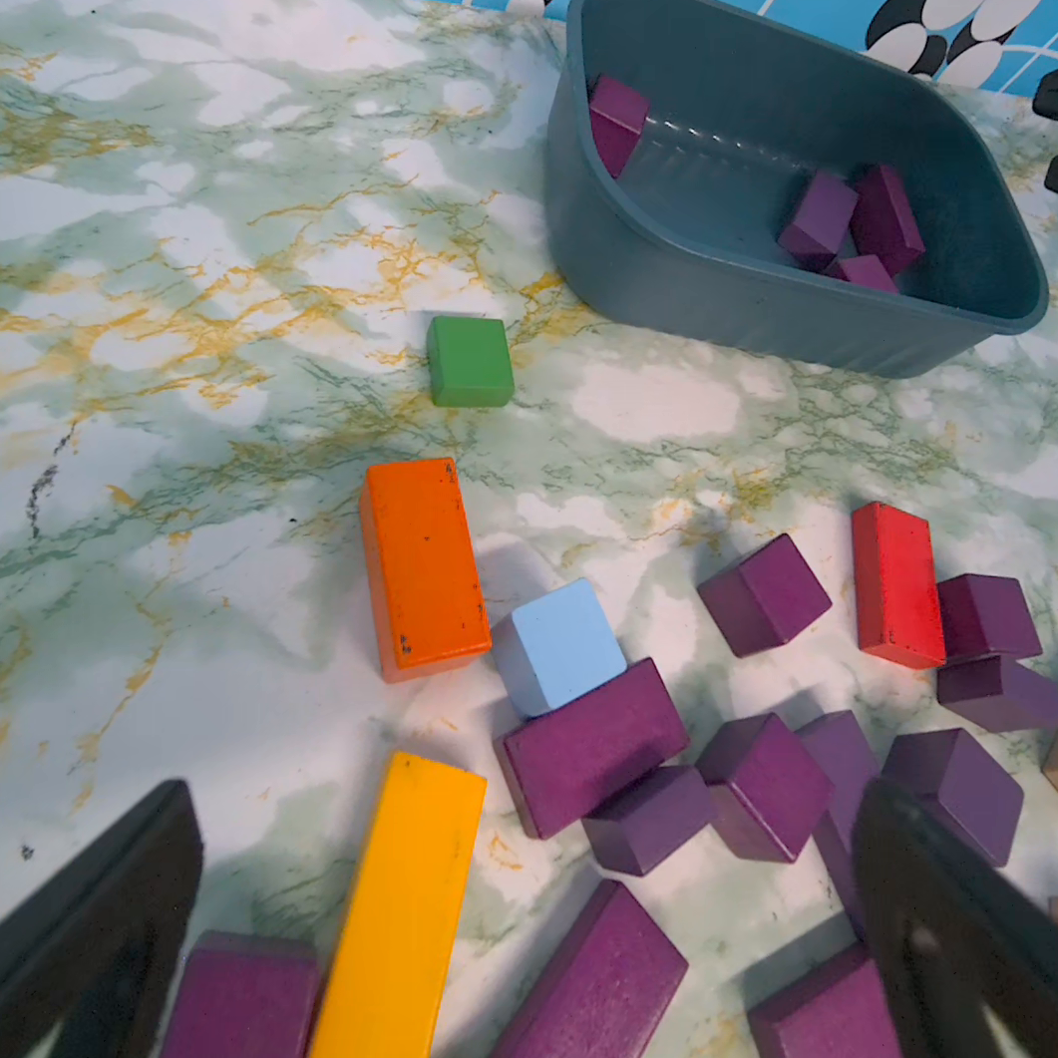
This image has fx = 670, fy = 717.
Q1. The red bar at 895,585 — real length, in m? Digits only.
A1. 0.063

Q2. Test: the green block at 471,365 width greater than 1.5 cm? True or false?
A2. true

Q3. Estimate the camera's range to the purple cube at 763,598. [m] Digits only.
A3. 0.239

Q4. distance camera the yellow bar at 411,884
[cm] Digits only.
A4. 18.0

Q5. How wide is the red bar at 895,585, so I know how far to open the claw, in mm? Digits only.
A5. 33

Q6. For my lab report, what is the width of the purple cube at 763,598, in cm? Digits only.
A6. 3.9

